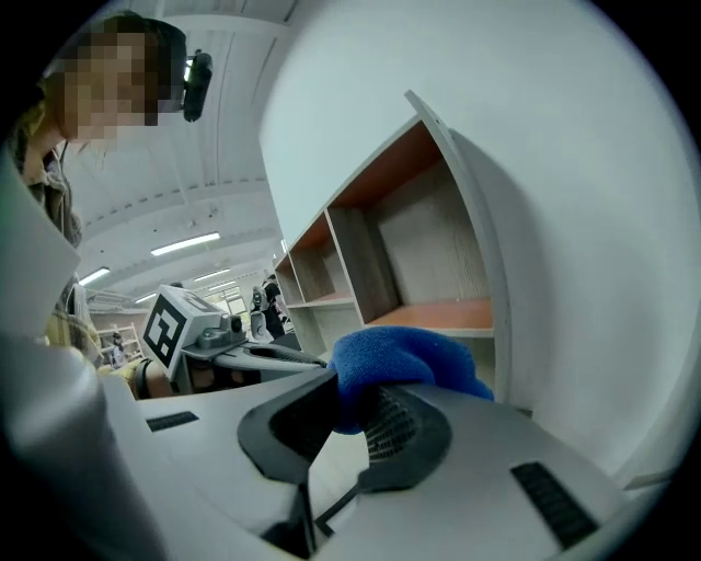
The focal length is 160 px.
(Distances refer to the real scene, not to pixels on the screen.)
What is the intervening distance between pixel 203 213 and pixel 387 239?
10.220 ft

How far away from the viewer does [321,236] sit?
52.5 cm

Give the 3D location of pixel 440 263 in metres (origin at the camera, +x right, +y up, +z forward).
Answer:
(0.188, 0.040, 0.318)

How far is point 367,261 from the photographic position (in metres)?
0.39

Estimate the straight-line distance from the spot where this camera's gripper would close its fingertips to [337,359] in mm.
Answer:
12

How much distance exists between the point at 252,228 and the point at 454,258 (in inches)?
158.33

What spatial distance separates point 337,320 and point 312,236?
0.40 meters

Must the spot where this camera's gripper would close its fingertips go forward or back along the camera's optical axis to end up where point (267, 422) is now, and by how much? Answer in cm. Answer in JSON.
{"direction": "back", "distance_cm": 5.9}

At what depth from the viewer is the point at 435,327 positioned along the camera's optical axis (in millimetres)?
228

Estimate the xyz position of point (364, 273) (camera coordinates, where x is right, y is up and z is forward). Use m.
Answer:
(0.031, 0.021, 0.373)

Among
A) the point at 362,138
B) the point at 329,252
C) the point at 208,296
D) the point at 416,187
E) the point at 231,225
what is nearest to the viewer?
the point at 416,187

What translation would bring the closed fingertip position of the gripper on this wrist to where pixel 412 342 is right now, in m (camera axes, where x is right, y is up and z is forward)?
(0.044, 0.017, -0.014)

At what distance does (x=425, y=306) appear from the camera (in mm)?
344

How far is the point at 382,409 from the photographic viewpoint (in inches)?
2.84

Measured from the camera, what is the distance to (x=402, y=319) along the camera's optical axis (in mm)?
313

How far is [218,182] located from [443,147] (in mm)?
2718

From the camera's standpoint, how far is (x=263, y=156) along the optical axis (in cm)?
93.8

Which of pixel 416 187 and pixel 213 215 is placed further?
pixel 213 215

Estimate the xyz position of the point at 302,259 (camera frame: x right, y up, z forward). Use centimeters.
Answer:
(-18.3, 9.0, 61.6)

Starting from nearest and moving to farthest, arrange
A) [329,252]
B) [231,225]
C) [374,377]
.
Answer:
[374,377] < [329,252] < [231,225]

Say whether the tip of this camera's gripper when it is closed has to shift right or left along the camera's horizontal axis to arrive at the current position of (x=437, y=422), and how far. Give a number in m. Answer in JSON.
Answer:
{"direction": "right", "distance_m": 0.040}

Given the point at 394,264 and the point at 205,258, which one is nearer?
the point at 394,264

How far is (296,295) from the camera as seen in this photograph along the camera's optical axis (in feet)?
2.93

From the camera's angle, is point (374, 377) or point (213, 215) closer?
point (374, 377)

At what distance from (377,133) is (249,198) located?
281.6cm

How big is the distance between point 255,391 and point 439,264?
1.173 ft

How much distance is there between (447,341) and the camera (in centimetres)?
8.4
